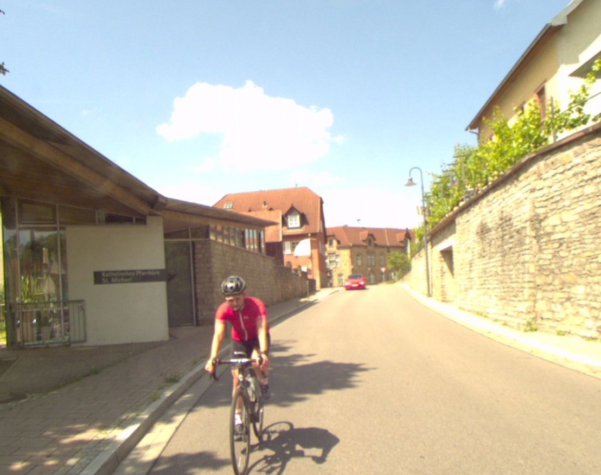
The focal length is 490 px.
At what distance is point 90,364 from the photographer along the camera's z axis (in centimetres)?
929

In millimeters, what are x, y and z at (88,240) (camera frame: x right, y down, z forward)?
(-5161, 94, 11688)

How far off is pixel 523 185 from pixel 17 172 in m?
11.0

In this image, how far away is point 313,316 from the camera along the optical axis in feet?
62.8

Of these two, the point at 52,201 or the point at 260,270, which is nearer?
the point at 52,201

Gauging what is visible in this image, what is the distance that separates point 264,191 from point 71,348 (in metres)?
47.6

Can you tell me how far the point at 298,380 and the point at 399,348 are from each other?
3828mm

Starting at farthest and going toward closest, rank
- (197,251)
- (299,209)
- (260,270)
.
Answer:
(299,209) > (260,270) > (197,251)

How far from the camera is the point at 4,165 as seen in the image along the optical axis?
853 cm

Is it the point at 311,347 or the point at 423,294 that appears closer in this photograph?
the point at 311,347

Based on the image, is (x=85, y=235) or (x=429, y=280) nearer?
(x=85, y=235)

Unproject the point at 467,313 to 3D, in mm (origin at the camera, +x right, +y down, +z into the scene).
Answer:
(5814, 2742, 17593)

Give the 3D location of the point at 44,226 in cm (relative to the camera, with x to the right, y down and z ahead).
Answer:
(-618, -24, 1158)

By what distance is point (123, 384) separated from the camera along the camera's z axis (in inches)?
291

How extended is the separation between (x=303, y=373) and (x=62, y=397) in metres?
3.89

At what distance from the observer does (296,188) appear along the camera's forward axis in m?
57.6

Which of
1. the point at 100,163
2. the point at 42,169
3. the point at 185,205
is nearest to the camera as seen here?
the point at 42,169

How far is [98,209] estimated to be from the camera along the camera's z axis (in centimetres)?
1170

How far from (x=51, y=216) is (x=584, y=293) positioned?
462 inches

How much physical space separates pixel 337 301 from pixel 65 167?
69.6 feet

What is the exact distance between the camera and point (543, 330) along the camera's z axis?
36.3 ft

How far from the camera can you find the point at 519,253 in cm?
1210

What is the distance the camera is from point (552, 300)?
10.8 metres
